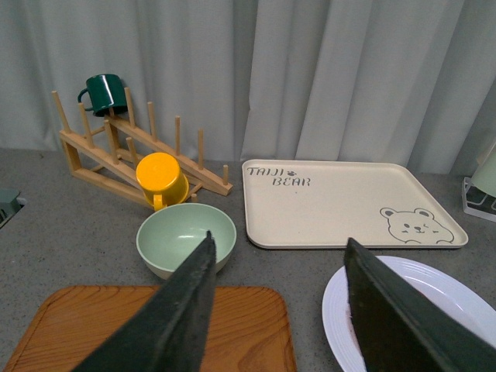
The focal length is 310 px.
Exercise: find the lateral displacement from the fingertips to the wooden board at (248, 334). A rough figure will do. -> 9 mm left
How far must you still advance to be level with the wooden board at (248, 334)? A rough figure will do. -> about 151 mm
From the wrist camera's point of view, how high or low is the wooden board at (248, 334) relative to the gripper's aim? A rough figure will do. -> 261 mm down
